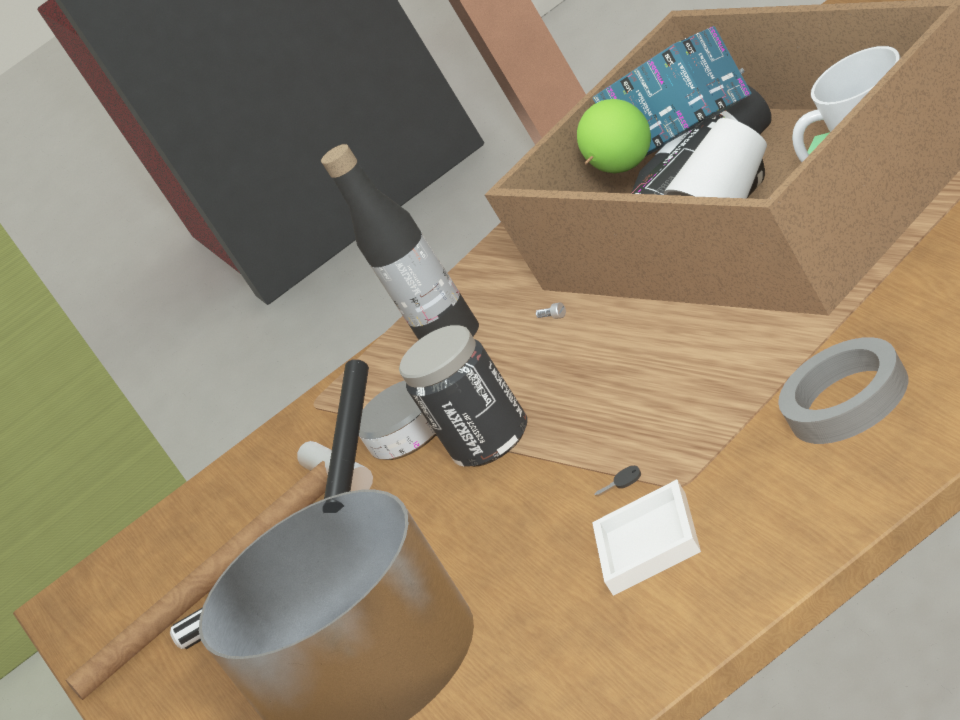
What distance separates the key at (622, 479) from the camera in m? Answer: 2.28m
the camera and the can at (394, 424) less than 1.1m apart? Answer yes or no. Answer: no
Give me the range from the camera to the jar at (463, 396). (Unit: m) Answer: 2.39m
how far apart the jar at (463, 396) and the can at (394, 424)
(Unit: m) Answer: 0.14m
Estimate how far from the lens the spot at (347, 107) is. (Unit: m) Answer: 4.77m
is the spot at (904, 501) further away than 3m from cam
Answer yes or no. Answer: no
What distance separates the spot at (806, 0) from the camera in m? Answer: 4.68m
Which is the more faraway one, the bolt at (552, 311) or the spot at (426, 584)? Answer: the bolt at (552, 311)
